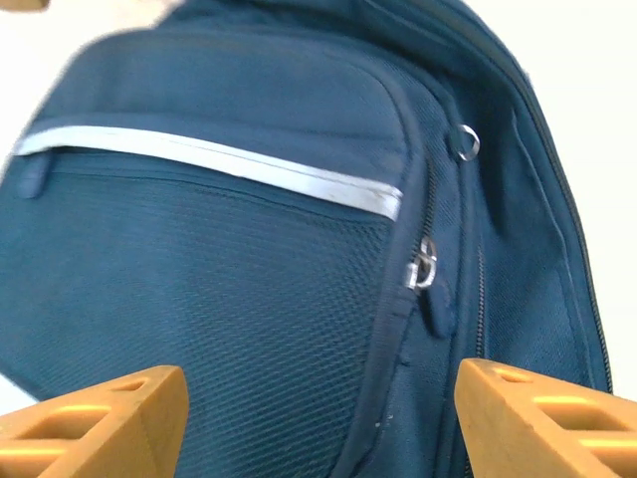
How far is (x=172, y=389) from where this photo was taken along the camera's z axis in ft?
0.28

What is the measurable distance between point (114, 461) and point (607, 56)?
0.705 ft

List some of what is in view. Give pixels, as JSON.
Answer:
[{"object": "small metal ring", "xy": [468, 145]}]

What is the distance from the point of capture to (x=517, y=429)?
6.7 cm

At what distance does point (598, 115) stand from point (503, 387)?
0.14 meters

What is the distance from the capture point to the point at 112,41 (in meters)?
0.17

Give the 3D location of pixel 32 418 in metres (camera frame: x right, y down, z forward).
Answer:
(-0.049, 0.031, 0.067)

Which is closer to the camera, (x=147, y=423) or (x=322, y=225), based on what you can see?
(x=147, y=423)

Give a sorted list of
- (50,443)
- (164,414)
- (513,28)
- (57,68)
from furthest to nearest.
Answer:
(57,68)
(513,28)
(164,414)
(50,443)

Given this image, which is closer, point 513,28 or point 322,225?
point 322,225

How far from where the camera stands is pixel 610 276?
0.15 m

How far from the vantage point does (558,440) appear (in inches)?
2.27

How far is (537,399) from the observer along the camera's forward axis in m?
0.07

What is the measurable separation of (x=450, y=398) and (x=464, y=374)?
0.160 ft

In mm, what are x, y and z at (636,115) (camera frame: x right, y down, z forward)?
(128, -49, 154)

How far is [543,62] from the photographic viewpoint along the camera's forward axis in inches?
6.79

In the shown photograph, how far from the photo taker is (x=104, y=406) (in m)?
0.07

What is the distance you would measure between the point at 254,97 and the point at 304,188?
0.149ft
